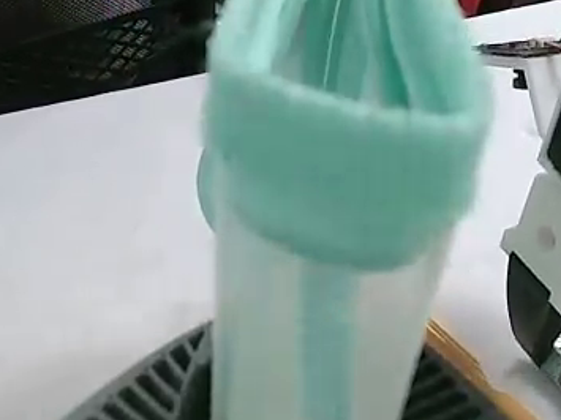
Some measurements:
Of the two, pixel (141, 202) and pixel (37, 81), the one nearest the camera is pixel (141, 202).
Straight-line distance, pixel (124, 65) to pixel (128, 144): 344 millimetres.
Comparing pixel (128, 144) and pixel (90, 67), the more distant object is pixel (90, 67).
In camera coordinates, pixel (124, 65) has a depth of 750 millimetres.
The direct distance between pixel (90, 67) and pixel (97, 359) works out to 485 millimetres.
